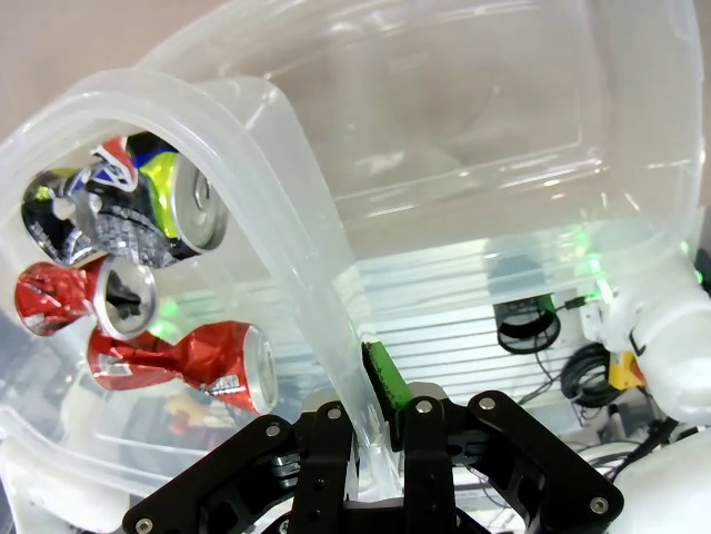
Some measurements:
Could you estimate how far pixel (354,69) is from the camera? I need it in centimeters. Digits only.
25.6
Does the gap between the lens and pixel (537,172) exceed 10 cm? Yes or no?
yes
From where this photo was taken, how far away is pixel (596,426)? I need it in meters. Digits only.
0.679
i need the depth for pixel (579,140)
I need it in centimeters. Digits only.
26.2
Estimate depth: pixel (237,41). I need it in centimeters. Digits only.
24.9
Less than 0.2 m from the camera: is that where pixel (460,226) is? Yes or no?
no
